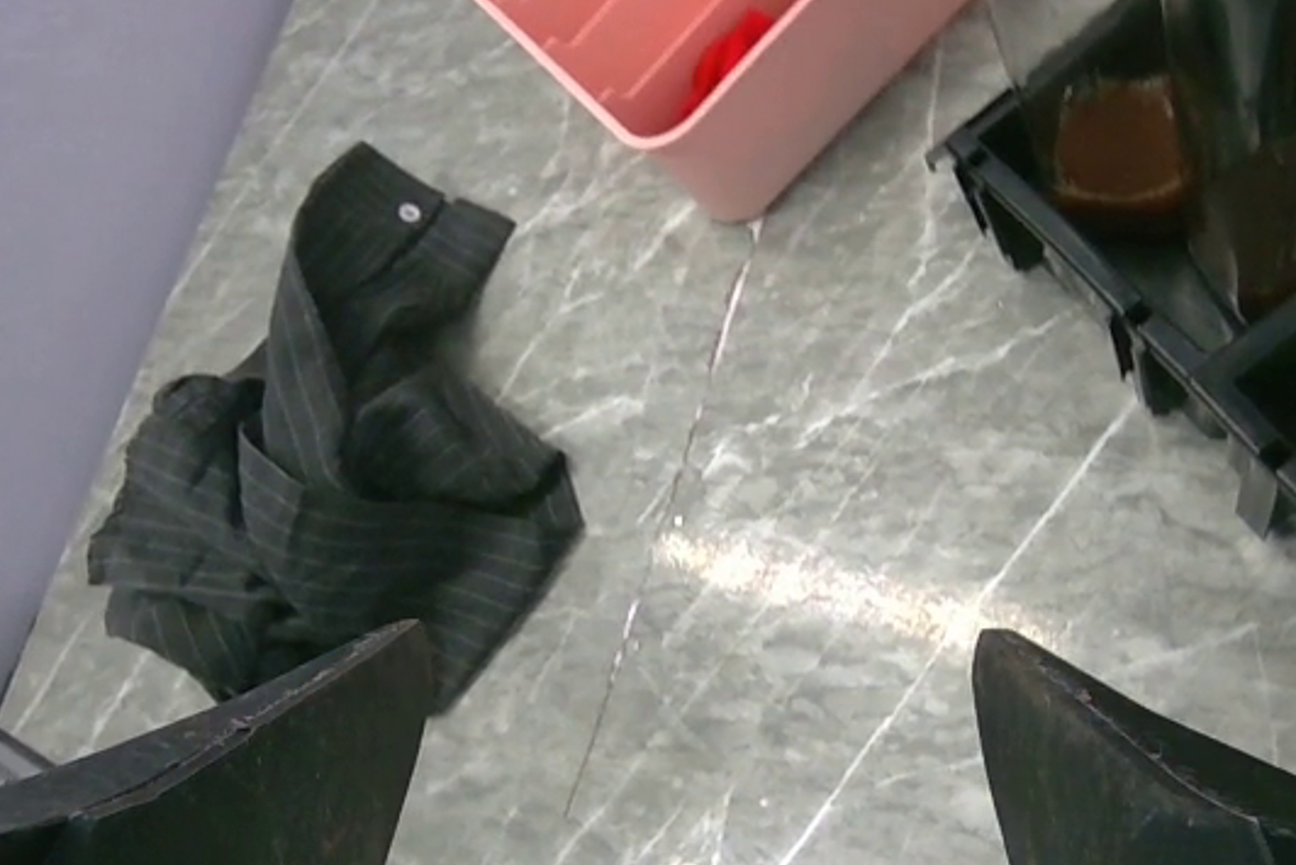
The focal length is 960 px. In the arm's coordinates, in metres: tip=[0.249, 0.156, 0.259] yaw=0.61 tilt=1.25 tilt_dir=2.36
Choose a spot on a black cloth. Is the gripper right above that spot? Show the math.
Black cloth: at (330, 490)
Going straight down, the gripper lands at: (1033, 770)
Offset right in the picture ≈ -0.287 m
Offset up in the picture ≈ 0.130 m
Picture right, in the arm's axes = (cos(yaw), sin(yaw)) = (cos(0.61), sin(0.61)) = (0.820, 0.573)
Picture up, in the arm's axes = (-sin(yaw), cos(yaw)) = (-0.573, 0.820)
Move = offset right × picture right + offset up × picture up = -0.287 × (0.820, 0.573) + 0.130 × (-0.573, 0.820) = (-0.310, -0.058) m
Goal = tip + move = (0.249, 0.156) + (-0.310, -0.058) = (-0.061, 0.098) m
Length of the move = √((-0.310)² + (-0.058)²) = 0.315 m
Lined up (within 0.02 m)? 0.315 ≥ 0.02, so no
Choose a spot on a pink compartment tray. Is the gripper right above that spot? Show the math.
Pink compartment tray: at (617, 23)
Going straight down, the gripper lands at: (1033, 770)
Offset right in the picture ≈ -0.158 m
Offset up in the picture ≈ 0.374 m
Picture right, in the arm's axes = (cos(yaw), sin(yaw)) = (cos(0.61), sin(0.61)) = (0.820, 0.573)
Picture up, in the arm's axes = (-sin(yaw), cos(yaw)) = (-0.573, 0.820)
Move = offset right × picture right + offset up × picture up = -0.158 × (0.820, 0.573) + 0.374 × (-0.573, 0.820) = (-0.344, 0.216) m
Goal = tip + move = (0.249, 0.156) + (-0.344, 0.216) = (-0.095, 0.372) m
Length of the move = √((-0.344)² + 0.216²) = 0.406 m
Lined up (within 0.02 m)? 0.406 ≥ 0.02, so no
